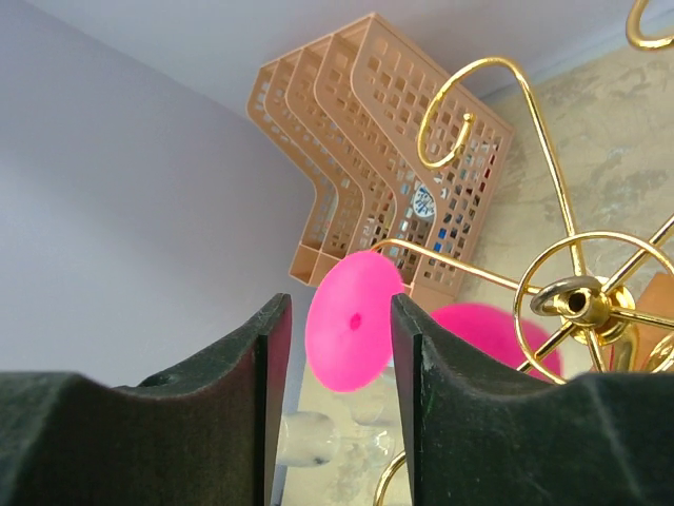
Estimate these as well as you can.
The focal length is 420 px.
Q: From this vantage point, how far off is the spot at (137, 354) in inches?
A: about 27.3 in
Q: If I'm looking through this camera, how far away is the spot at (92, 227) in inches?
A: about 26.4 in
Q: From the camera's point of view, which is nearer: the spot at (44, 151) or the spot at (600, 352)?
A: the spot at (600, 352)
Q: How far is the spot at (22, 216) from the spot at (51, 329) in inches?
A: about 7.0 in
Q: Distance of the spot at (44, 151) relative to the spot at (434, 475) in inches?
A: about 30.3 in
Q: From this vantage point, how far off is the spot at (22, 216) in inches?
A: about 24.4 in
